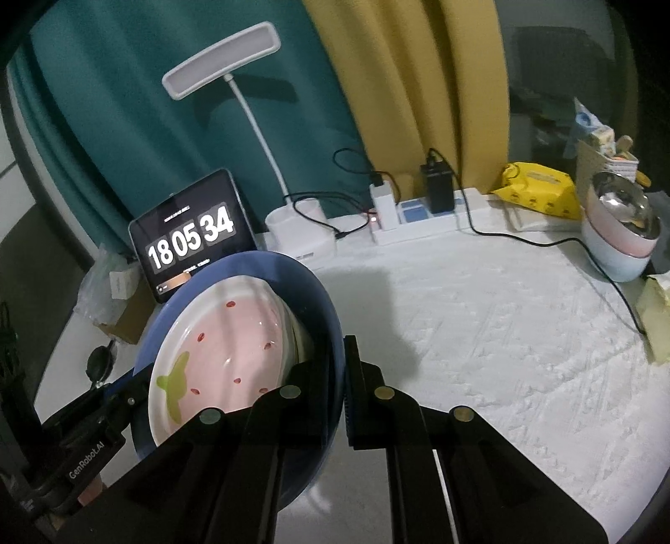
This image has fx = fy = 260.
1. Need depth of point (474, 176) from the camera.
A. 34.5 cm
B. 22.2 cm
A.
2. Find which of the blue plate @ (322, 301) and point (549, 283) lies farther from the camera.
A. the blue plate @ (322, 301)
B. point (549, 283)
B.
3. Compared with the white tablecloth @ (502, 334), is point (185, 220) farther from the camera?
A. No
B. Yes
B.
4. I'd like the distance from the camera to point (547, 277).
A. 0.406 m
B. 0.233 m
B.
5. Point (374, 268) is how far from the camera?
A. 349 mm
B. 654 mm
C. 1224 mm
A.
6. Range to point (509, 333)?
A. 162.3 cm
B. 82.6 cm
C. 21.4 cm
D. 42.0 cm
C.
